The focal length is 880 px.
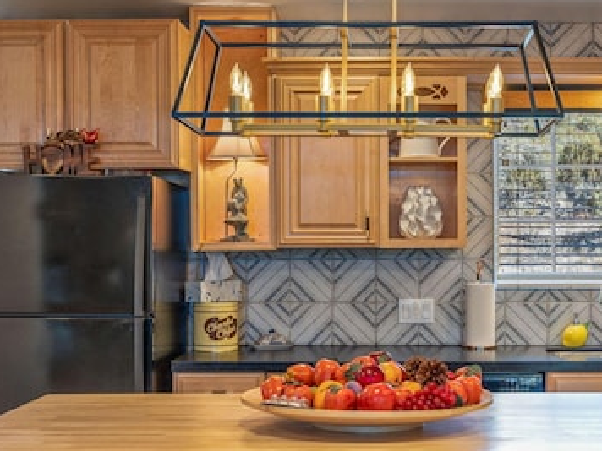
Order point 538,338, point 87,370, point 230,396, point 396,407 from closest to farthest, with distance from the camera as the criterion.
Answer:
point 396,407
point 230,396
point 87,370
point 538,338

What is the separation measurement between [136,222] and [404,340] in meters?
1.49

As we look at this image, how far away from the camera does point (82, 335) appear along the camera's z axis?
367 centimetres

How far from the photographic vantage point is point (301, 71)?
4.08 meters

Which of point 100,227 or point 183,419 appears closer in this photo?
point 183,419

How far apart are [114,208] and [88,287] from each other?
0.34m

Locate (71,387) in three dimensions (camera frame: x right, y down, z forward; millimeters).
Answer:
(-929, 662, 3667)

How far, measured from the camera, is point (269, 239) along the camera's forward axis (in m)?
4.14

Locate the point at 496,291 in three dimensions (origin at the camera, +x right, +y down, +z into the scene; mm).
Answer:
(976, 330, 4357)

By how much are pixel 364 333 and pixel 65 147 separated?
65.5 inches

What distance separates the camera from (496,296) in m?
4.35

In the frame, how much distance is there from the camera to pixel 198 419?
2427 millimetres

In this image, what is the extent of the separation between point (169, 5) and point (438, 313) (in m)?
1.98

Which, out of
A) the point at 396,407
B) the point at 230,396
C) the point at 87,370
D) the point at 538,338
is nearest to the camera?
the point at 396,407

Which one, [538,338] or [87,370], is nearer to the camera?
[87,370]

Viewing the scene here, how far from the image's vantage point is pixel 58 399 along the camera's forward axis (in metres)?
2.83

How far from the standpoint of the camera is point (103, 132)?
13.3ft

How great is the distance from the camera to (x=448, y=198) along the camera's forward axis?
4.21 m

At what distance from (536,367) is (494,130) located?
5.44 ft

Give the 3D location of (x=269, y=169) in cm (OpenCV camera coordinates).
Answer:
(-14, -26, 415)

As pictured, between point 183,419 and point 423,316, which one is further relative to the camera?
point 423,316

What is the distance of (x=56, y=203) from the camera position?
3.72m

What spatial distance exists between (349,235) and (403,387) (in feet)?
6.45
